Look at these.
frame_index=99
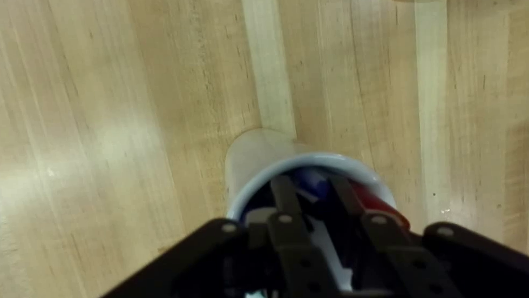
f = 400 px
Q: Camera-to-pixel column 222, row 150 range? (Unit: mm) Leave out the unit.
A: 318
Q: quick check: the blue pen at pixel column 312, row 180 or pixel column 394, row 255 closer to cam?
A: pixel column 394, row 255
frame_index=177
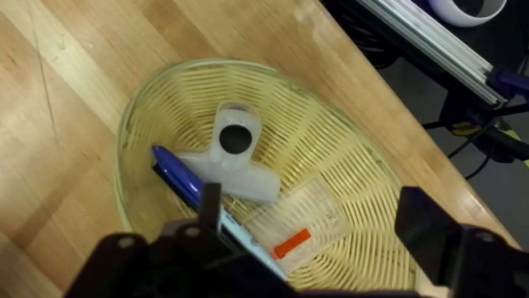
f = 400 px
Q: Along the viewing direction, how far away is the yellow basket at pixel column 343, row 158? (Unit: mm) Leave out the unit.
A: 294
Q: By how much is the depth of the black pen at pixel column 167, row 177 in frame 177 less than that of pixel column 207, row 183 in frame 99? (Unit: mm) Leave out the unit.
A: 48
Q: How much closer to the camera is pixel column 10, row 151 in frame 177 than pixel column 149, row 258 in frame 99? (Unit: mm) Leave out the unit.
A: 53
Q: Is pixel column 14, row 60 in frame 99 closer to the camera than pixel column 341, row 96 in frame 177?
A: yes
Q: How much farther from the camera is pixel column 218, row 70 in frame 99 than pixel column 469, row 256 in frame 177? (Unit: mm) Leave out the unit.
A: 194
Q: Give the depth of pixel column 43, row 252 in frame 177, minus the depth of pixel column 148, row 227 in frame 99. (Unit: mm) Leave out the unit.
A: -45
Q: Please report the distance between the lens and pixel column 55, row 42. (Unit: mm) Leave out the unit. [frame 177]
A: 289
